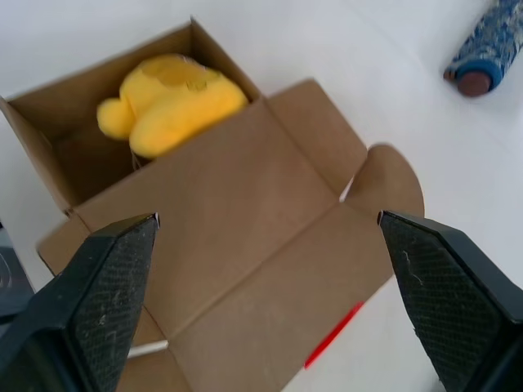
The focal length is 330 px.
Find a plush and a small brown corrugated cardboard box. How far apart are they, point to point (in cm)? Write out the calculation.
Plush: pixel (173, 97), depth: about 20.8 cm
Small brown corrugated cardboard box: pixel (264, 260), depth: about 19.3 cm
Offset across the image: about 11.6 cm
Depth offset = 20.8 - 19.3 = 1.5 cm
Straight-line distance = sqrt(offset across the image^2 + depth offset^2) = sqrt(11.6^2 + 1.5^2) = 11.7 cm
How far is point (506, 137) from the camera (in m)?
0.300
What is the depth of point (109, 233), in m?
0.079
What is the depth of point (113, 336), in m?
0.071
